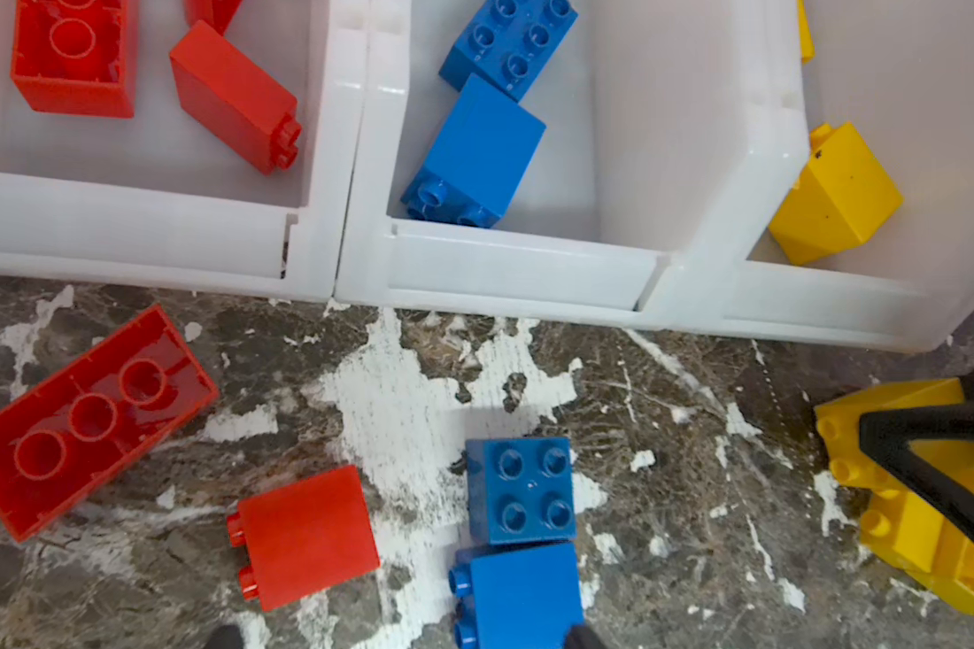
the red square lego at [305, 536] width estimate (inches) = 1.5
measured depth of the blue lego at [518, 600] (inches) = 7.8
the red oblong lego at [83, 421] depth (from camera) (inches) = 6.9
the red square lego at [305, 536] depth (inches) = 7.3
